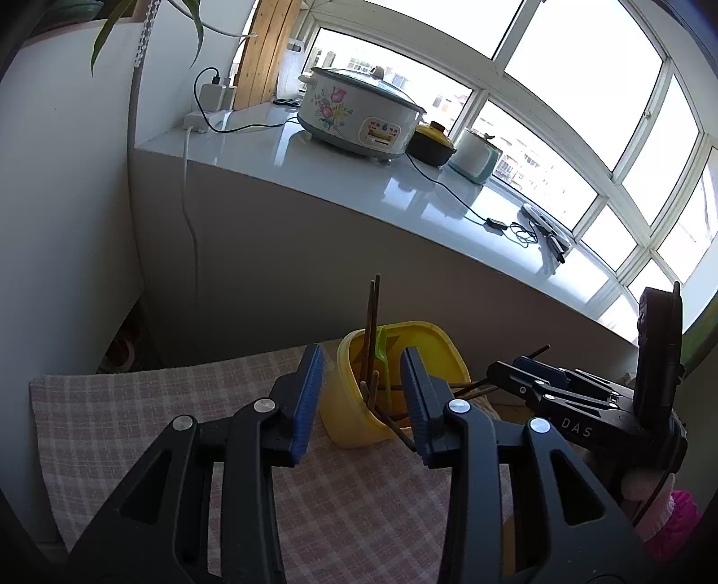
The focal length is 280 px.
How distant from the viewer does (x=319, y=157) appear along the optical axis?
0.442m

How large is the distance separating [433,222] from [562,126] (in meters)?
1.012

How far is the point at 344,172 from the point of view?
432 mm

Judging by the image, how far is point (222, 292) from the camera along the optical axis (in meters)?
0.444

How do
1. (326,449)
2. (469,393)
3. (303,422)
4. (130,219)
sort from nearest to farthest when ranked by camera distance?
1. (303,422)
2. (469,393)
3. (326,449)
4. (130,219)

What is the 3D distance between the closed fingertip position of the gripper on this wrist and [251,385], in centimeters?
25.2

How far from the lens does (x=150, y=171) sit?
0.299m

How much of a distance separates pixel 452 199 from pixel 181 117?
572 mm

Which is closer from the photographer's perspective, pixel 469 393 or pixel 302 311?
pixel 469 393

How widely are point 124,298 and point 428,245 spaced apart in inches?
21.80

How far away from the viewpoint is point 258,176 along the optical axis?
324 millimetres

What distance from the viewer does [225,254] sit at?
1.293 feet

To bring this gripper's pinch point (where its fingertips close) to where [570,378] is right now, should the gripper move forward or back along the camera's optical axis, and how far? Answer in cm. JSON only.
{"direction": "forward", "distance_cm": 4.8}

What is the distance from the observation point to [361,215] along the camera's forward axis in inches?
13.92

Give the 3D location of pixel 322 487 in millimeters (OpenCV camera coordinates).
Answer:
(-43, 239, 260)

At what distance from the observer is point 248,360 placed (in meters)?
0.342

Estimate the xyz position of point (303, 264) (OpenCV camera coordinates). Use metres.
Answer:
(-0.083, -0.028, 0.402)

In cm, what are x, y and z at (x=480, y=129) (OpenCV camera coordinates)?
(48.5, -61.7, 91.1)

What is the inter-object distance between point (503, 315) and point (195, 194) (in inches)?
21.49

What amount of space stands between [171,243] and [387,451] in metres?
0.460

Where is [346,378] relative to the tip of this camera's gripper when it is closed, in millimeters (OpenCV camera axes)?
(-12, 49, 104)

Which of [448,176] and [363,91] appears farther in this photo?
[448,176]

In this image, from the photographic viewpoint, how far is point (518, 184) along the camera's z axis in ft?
3.450

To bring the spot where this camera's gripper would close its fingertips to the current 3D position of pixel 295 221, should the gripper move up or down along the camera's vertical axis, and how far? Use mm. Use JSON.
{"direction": "up", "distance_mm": 118}

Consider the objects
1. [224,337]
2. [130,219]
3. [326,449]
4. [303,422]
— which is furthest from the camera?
[224,337]

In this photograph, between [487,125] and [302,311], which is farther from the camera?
[487,125]

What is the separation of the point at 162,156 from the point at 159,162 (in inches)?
0.43
